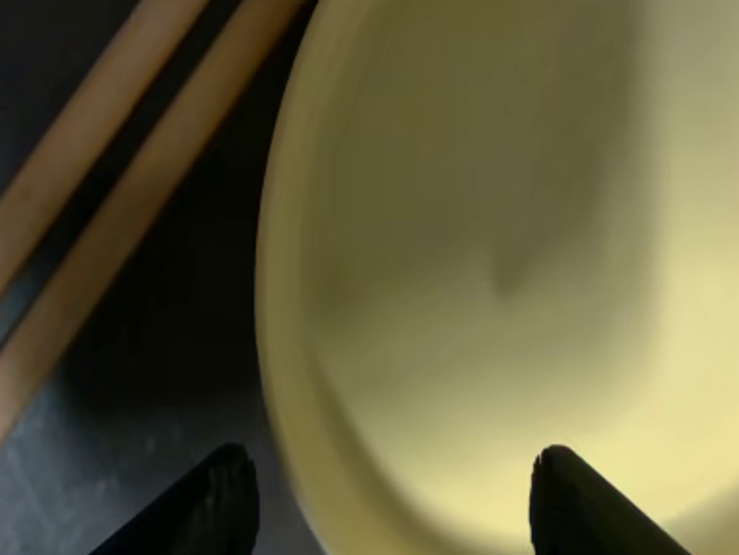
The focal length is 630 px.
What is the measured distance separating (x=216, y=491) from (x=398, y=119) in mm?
64

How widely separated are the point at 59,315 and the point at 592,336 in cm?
10.1

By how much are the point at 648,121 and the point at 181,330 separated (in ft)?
0.32

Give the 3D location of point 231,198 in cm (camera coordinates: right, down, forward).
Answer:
(-2.2, -1.3, 10.3)

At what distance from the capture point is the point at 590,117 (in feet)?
0.39

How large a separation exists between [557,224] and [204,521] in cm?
8.3

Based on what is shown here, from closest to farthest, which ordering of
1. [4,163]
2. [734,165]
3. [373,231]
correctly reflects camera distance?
1. [4,163]
2. [373,231]
3. [734,165]

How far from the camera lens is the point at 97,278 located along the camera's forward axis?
0.10 meters

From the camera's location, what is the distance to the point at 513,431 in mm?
130

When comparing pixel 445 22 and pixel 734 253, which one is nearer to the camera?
pixel 445 22

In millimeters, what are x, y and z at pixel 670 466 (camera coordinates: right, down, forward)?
(72, 46, 150)

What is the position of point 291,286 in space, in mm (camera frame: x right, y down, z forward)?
(-13, 1, 105)

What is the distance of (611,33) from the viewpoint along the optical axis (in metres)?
0.12

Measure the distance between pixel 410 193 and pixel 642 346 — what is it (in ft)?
0.22

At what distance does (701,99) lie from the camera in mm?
128

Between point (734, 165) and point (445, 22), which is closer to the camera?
point (445, 22)

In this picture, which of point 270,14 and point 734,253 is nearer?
point 270,14

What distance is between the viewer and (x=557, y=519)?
0.250 feet

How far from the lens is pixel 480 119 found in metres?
0.11

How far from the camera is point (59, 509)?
0.11 metres

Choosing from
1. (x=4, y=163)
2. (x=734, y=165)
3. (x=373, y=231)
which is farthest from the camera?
(x=734, y=165)

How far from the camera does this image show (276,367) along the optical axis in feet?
0.34

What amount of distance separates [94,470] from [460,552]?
7.1cm
